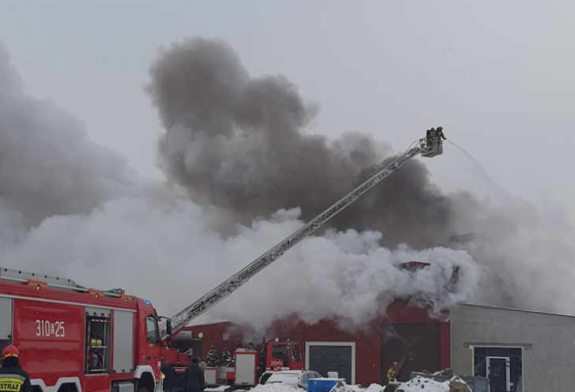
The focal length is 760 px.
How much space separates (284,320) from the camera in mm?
37502

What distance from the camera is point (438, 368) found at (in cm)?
3606

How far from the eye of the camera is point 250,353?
3264cm

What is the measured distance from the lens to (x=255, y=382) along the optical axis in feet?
105

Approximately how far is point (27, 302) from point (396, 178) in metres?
34.6

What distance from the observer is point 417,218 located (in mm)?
45894

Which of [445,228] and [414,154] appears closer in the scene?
[414,154]

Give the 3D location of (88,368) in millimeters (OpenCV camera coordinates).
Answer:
(-3734, 3249, 14277)

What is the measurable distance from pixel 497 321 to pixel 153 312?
892 inches

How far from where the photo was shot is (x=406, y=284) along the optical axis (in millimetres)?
36640

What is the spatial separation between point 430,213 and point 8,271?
35.9m

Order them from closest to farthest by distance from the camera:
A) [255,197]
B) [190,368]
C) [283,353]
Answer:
[190,368]
[283,353]
[255,197]

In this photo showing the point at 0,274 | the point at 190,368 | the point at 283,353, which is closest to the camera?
the point at 0,274

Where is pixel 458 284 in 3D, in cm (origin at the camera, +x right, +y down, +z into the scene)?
(828, 426, 3679)

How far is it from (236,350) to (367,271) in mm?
7552

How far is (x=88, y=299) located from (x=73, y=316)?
26.3 inches

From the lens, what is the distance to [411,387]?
46.9 feet

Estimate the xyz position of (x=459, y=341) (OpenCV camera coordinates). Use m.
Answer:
(8.16, 6.89, 35.98)

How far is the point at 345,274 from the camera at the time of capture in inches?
1445

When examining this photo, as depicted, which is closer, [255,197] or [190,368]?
[190,368]

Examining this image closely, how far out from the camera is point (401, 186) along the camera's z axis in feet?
149

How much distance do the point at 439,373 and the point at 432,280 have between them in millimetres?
12774

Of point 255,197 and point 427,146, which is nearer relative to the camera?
point 427,146
